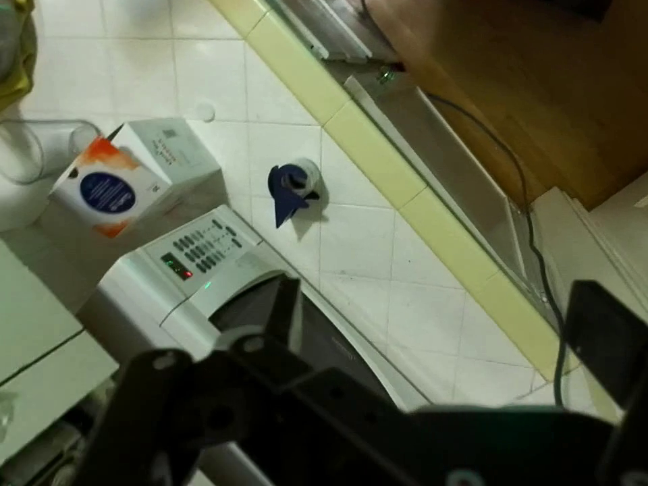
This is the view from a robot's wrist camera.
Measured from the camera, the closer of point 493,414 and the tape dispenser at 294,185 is point 493,414.
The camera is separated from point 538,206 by 149.2 cm.
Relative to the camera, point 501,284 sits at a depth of 68.6 cm.
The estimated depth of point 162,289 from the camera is 54.2 cm.
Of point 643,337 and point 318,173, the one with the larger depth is point 318,173.
